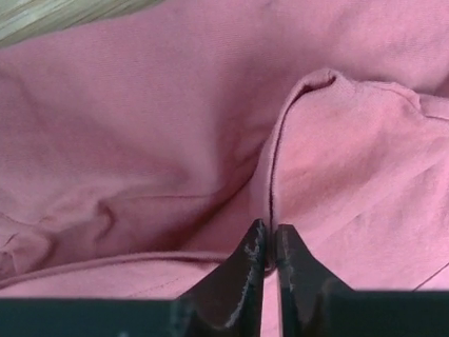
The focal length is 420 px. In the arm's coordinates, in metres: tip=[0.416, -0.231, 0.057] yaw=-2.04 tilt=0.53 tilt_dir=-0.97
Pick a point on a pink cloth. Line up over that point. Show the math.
Pink cloth: at (118, 149)
Spot straight below the gripper: (263, 209)
Offset right in the image ≈ -0.051 m
Offset up in the image ≈ 0.026 m
Image right, in the arm's axes = (cos(yaw), sin(yaw)) = (cos(-2.04), sin(-2.04)) = (-0.452, -0.892)
Image up, in the arm's axes = (-sin(yaw), cos(yaw)) = (0.892, -0.452)
Move = offset right · image right + offset up · image up = -0.051 · (-0.452, -0.892) + 0.026 · (0.892, -0.452) = (0.046, 0.034) m
Goal = tip + move = (0.416, -0.231) + (0.046, 0.034) = (0.462, -0.197) m
Distance to move = √(0.046² + 0.034²) = 0.057 m
Lined up to begin with (within 0.02 m)? 0.057 ≥ 0.02, so no
